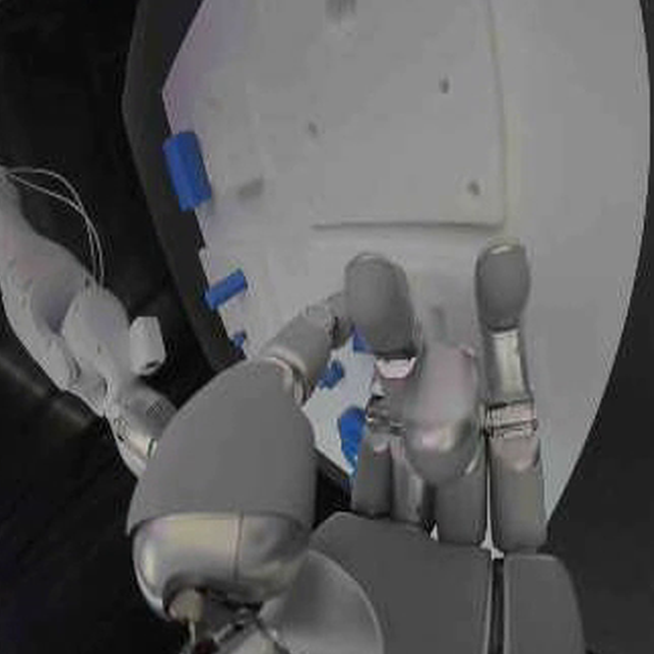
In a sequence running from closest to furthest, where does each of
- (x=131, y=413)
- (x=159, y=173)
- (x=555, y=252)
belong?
(x=555, y=252), (x=131, y=413), (x=159, y=173)

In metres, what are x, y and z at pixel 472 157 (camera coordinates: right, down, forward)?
(0.047, -0.046, 0.080)

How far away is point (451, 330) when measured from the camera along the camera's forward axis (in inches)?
4.66

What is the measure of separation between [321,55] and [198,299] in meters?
0.48

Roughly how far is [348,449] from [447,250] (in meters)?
0.16

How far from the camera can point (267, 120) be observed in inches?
6.21

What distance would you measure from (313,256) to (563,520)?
0.657 ft

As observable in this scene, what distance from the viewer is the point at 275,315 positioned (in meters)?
0.25

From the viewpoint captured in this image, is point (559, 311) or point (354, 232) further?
point (354, 232)

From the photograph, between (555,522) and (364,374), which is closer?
(555,522)

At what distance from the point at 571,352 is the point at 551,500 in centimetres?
7.8

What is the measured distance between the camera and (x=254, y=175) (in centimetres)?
18.2

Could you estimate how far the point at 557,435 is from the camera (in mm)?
96

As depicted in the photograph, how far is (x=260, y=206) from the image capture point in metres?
0.20

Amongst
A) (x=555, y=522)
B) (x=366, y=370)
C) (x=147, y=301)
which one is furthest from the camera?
(x=147, y=301)

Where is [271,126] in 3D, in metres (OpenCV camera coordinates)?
(-0.035, -0.099, 0.157)

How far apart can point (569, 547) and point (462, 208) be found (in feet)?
0.56

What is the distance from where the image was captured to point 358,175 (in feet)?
0.40

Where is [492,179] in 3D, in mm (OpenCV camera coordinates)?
(53, -40, 78)

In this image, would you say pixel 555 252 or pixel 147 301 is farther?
pixel 147 301

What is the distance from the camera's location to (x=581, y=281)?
71mm

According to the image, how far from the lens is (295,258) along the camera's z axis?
0.20m

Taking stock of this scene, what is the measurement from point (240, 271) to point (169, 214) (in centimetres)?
30.2
